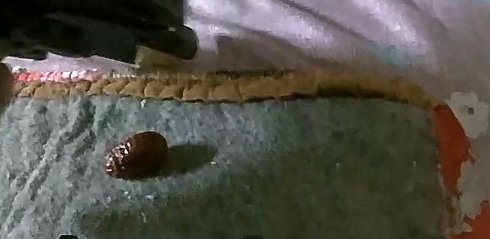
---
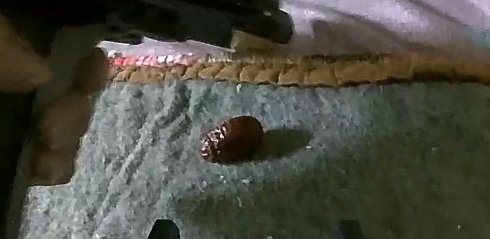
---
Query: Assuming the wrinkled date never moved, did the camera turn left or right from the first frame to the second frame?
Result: Left
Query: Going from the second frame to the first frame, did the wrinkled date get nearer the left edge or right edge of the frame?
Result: Left edge
